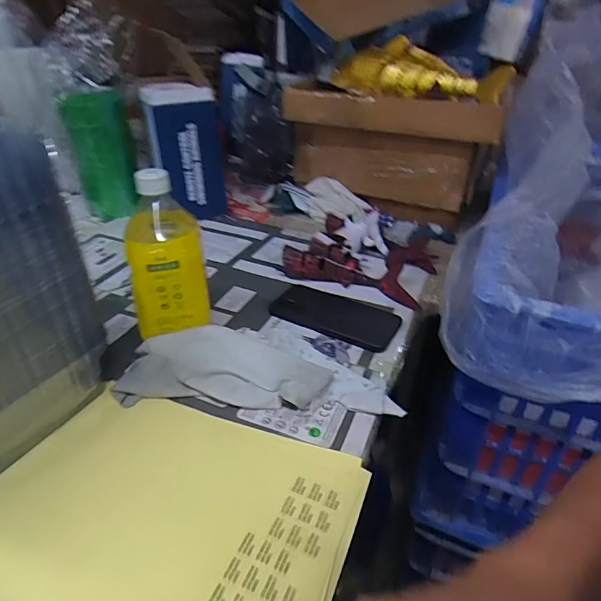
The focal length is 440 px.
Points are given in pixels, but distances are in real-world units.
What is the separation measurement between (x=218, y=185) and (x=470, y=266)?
0.498 metres

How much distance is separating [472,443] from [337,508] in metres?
0.331

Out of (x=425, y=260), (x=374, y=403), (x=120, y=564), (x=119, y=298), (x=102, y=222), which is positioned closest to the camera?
(x=120, y=564)

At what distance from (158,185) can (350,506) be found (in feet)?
1.109

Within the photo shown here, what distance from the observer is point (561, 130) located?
0.710 m

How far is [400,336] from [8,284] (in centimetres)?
40.8

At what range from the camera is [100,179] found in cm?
80.0

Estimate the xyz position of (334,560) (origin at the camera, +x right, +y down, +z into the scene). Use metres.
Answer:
(0.025, 0.190, 0.320)

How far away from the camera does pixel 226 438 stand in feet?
1.362

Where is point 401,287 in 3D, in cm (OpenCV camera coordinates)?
(14.3, -1.8, 61.8)

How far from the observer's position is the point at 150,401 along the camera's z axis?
44.5cm

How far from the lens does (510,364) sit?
1.512 feet

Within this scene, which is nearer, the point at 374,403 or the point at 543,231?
the point at 374,403

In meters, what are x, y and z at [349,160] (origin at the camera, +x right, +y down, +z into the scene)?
(0.096, -0.273, 0.846)

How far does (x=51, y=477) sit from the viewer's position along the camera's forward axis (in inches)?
14.88

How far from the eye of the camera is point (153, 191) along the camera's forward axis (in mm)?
427

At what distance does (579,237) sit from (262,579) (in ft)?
3.740

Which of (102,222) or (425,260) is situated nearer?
(425,260)

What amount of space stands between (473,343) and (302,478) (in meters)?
0.235

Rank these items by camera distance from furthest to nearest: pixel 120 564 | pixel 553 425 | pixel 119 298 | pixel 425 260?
pixel 425 260, pixel 119 298, pixel 553 425, pixel 120 564

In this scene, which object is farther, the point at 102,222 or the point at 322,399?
the point at 102,222

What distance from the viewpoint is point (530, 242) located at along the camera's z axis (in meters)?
0.519

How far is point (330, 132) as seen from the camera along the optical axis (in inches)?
31.36
